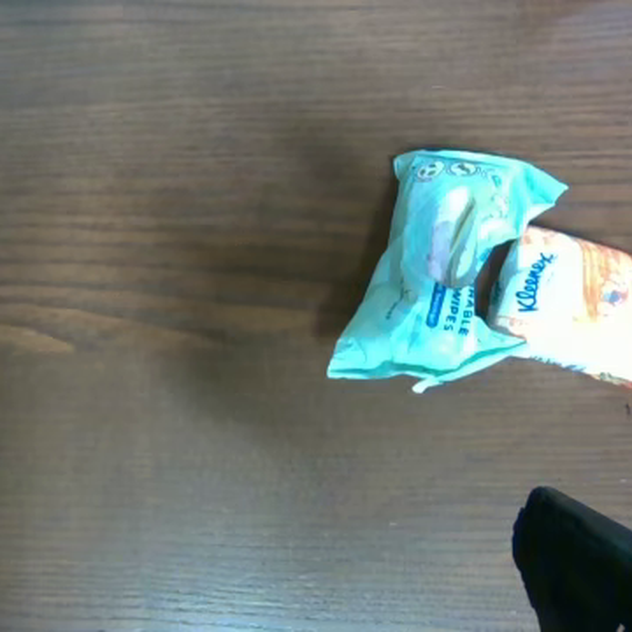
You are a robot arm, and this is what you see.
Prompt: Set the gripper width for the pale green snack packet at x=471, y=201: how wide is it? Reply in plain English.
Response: The physical width of the pale green snack packet at x=471, y=201 comes out to 6.0 centimeters.

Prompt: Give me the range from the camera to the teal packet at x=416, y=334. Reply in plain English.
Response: The picture puts the teal packet at x=416, y=334 at a depth of 22.6 centimeters.

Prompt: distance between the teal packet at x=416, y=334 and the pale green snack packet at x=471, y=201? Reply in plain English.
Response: Straight-line distance, the teal packet at x=416, y=334 to the pale green snack packet at x=471, y=201: 6.4 centimeters.

